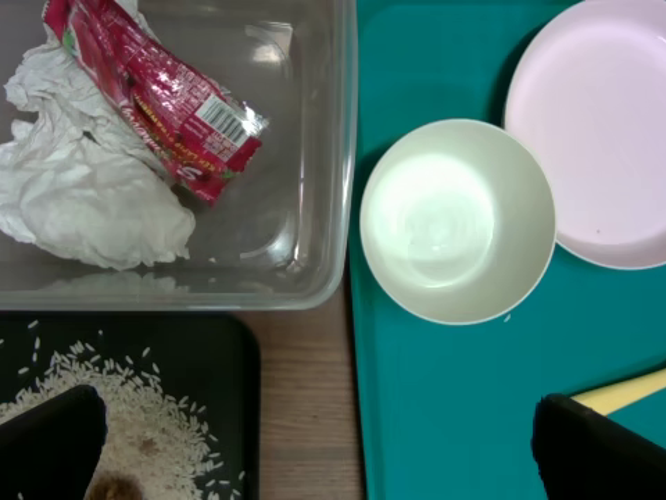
pre-approach end effector alignment for the red wrapper at (160, 103): Left by 9 cm, up by 4 cm
gripper advance to level with the red wrapper at (160, 103): 19 cm
